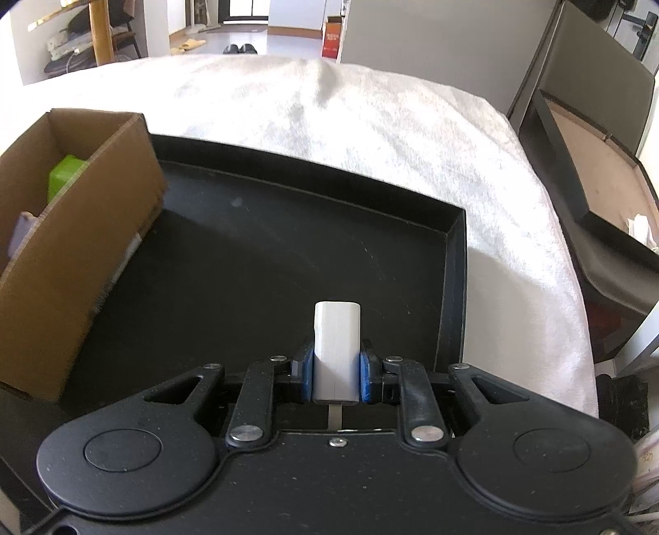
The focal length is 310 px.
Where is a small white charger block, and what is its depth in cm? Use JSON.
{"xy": [337, 320], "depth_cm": 11.8}
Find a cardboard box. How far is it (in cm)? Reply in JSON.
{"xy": [97, 236], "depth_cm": 14.1}
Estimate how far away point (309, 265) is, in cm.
21.2
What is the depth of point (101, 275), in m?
0.15
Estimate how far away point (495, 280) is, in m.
0.23
